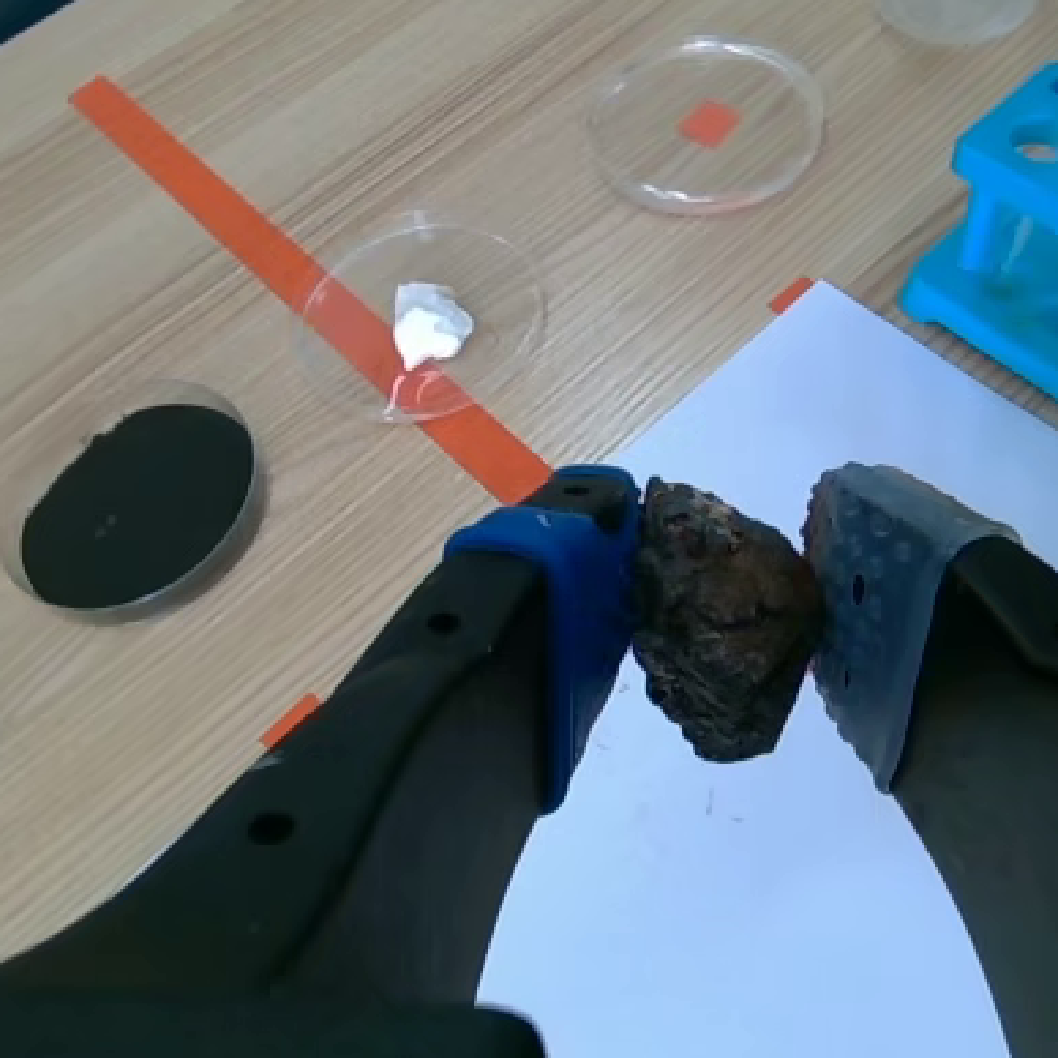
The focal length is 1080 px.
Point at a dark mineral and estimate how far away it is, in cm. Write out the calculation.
Location: (732, 612)
Edge pixels: (720, 760), (735, 512)
Apparent span = √((735 − 720)² + (760 − 512)²) = 248 px
True span ≈ 3.5 cm
Depth = focal length × true span / apparent span = 1080 × 3.5 / 248 = 15.2 cm
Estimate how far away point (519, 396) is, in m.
0.366
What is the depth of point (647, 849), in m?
0.286
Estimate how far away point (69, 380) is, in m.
0.392
